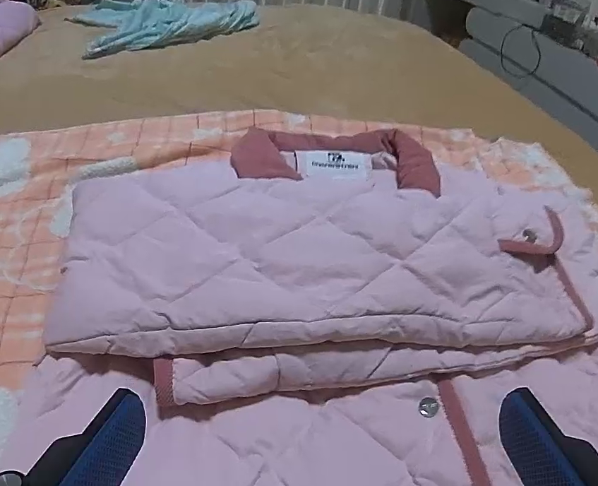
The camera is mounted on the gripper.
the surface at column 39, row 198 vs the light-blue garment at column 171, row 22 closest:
surface at column 39, row 198
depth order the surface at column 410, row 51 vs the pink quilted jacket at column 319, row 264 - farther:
surface at column 410, row 51
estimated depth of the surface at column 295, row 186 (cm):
37.6
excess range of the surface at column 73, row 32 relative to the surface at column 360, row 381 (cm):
75.3
